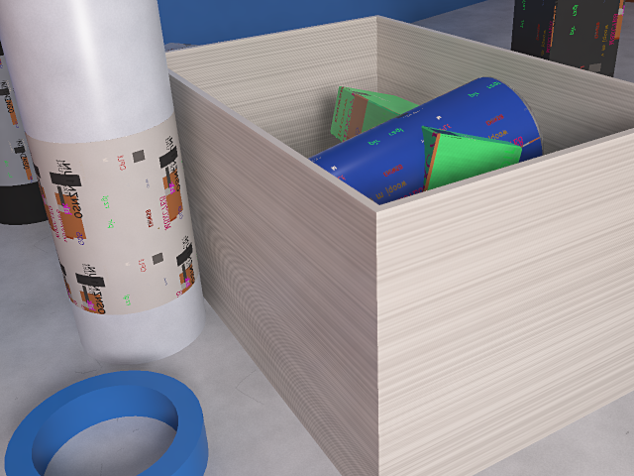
(1) Depth ordering question: pixel x=529, y=34 in front of pixel x=486, y=315 relative to the camera?
Solution: no
(2) How much distance separates the camera from pixel x=519, y=39 in centimetres?
Solution: 67.1cm, roughly.
(3) Of pixel x=459, y=189 and pixel x=535, y=338, which sits deeper in the scene?
Solution: Pixel x=535, y=338 lies farther out.
(4) From the camera's point of view, is pixel x=394, y=194 more than 20cm away?
Solution: yes
(5) please estimate depth for pixel x=429, y=388
Use centimetres.
Solution: It's about 31.3cm away.
(6) how far away is pixel x=519, y=39 from pixel x=535, y=338
Use centimetres.
Solution: My estimate is 42.0cm.
